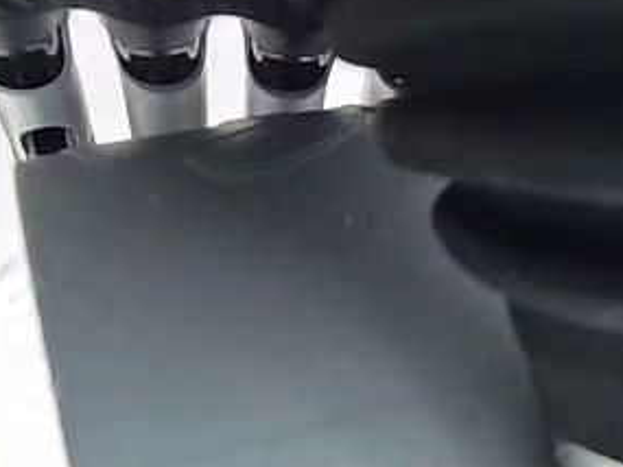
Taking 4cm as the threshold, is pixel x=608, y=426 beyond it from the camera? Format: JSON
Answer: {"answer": true}
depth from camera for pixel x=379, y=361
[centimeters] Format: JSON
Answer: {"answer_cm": 8.9}
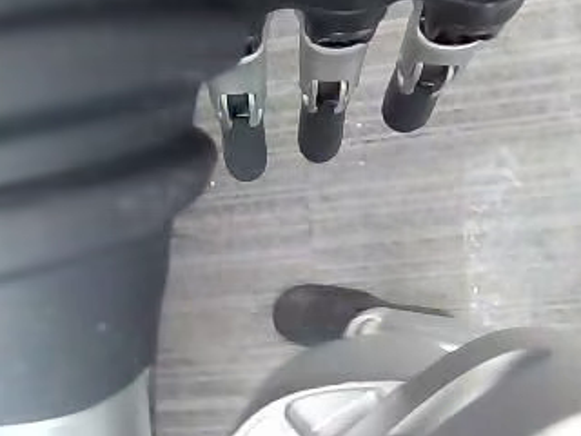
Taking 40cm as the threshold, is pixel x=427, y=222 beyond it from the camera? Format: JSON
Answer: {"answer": true}
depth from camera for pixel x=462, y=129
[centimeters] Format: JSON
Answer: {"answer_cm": 63.8}
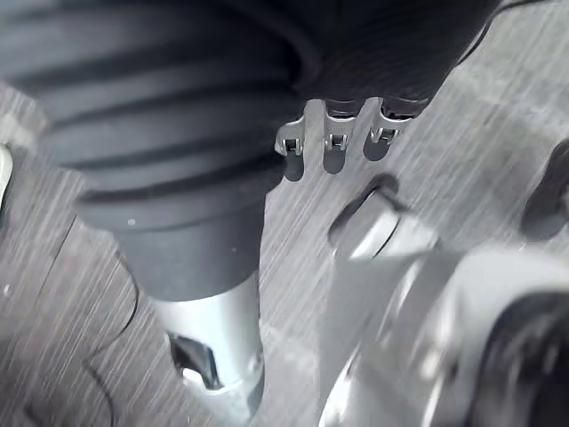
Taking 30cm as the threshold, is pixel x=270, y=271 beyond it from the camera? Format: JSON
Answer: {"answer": true}
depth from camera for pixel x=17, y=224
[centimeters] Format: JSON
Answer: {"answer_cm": 67.0}
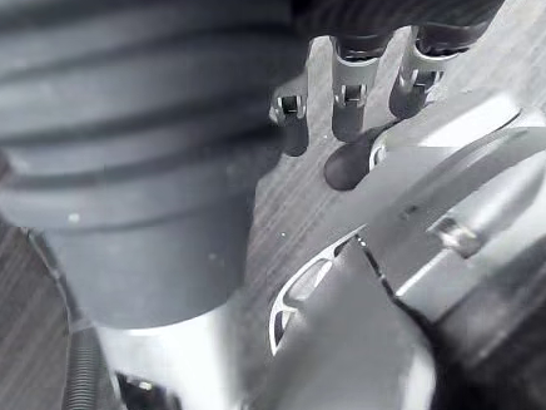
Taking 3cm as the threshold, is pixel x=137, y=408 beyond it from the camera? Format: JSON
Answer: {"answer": true}
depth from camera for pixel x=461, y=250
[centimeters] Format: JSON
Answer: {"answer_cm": 6.6}
